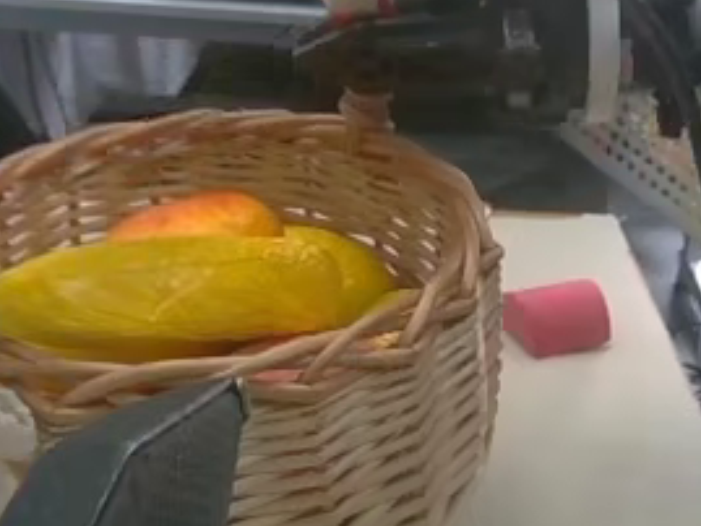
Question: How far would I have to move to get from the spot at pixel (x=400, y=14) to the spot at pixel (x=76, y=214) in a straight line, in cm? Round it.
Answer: 16 cm.

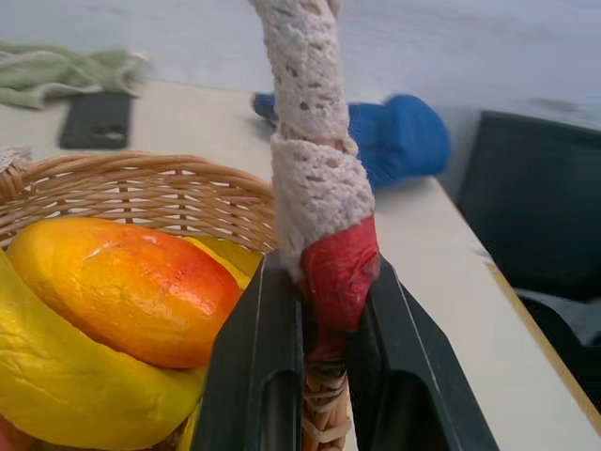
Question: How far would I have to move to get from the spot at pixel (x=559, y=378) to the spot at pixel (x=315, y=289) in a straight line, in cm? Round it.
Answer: 30 cm.

